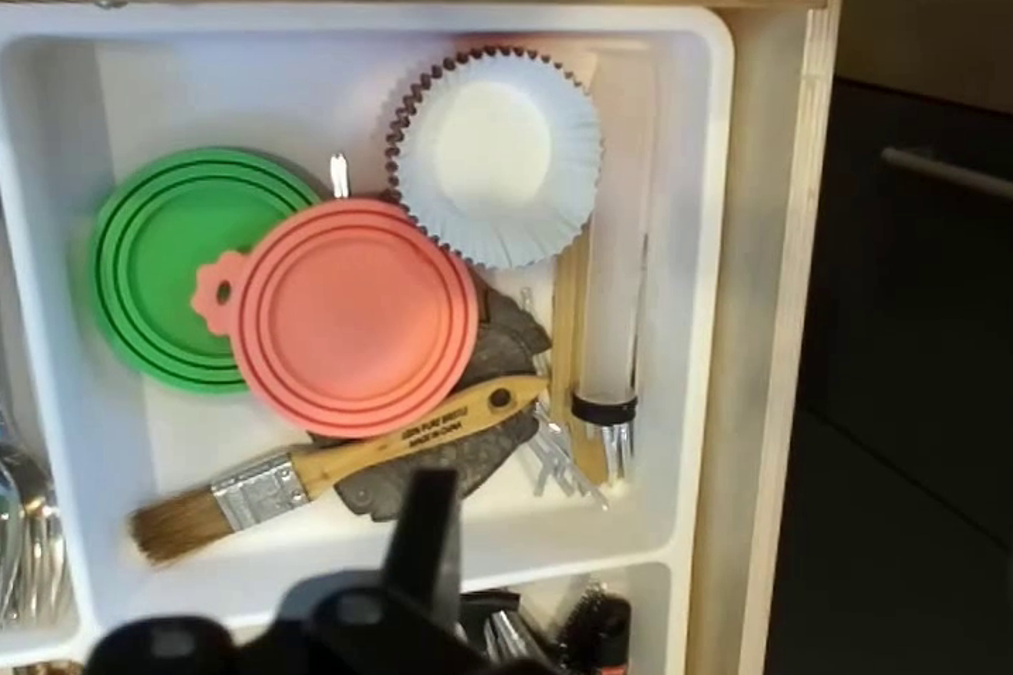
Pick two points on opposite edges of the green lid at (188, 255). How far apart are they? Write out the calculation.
True size ≈ 8.9 cm
Edge pixels: (143, 371), (231, 148)
Size in pixels = √((231 − 143)² + (371 − 148)²) = 240 px
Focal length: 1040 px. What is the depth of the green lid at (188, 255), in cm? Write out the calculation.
Depth = focal length × true size / size in pixels = 1040 × 8.9 / 240 = 38.6 cm
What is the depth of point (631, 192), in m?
0.412
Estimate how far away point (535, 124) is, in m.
0.385
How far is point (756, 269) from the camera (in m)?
0.378
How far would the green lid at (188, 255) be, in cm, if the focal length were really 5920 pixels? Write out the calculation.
Depth = focal length × true size / size in pixels = 5920 × 8.9 / 240 = 219.5 cm
